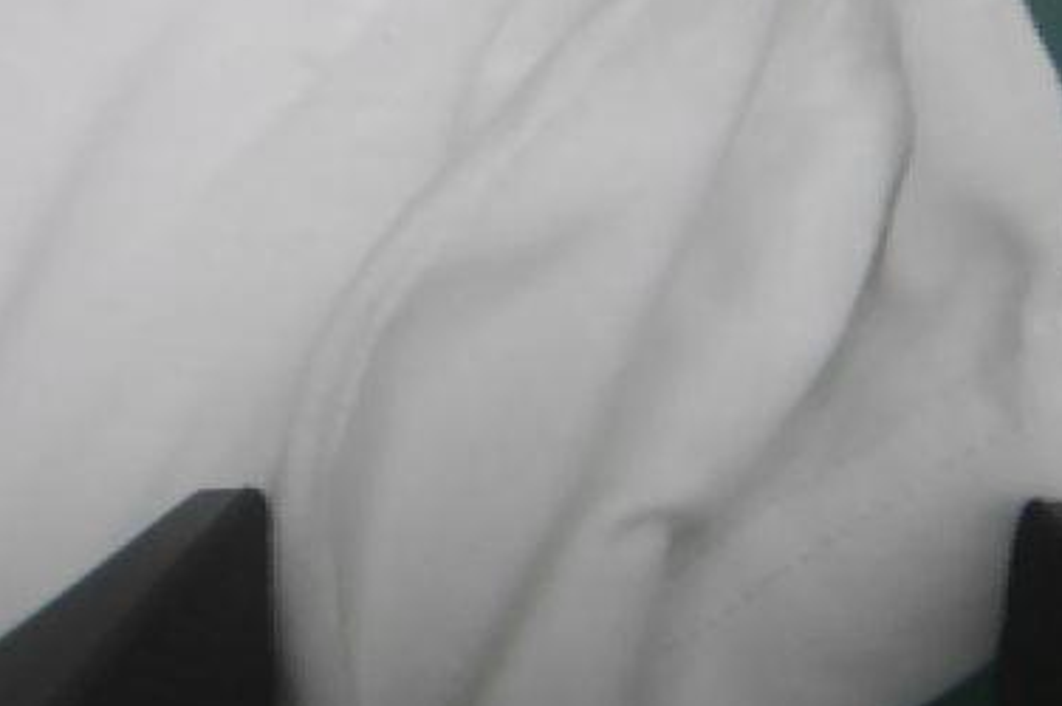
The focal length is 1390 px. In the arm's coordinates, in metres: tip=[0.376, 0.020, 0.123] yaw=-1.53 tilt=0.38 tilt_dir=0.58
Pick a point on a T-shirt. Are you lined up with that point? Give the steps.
T-shirt: pixel (436, 80)
Spot straight below the gripper: (697, 504)
Gap right in the image ≈ -0.030 m
Gap up in the image ≈ 0.046 m
Image right, in the arm's axes = (cos(yaw), sin(yaw)) = (cos(-1.53), sin(-1.53)) = (0.041, -0.999)
Image up, in the arm's axes = (-sin(yaw), cos(yaw)) = (0.999, 0.041)
Move = gap right × image right + gap up × image up = -0.030 × (0.041, -0.999) + 0.046 × (0.999, 0.041) = (0.045, 0.032) m
New position = tip + move = (0.376, 0.020) + (0.045, 0.032) = (0.421, 0.052) m
Length of the move = √(0.045² + 0.032²) = 0.055 m
Lined up (within 0.02 m)? 0.055 ≥ 0.02, so no
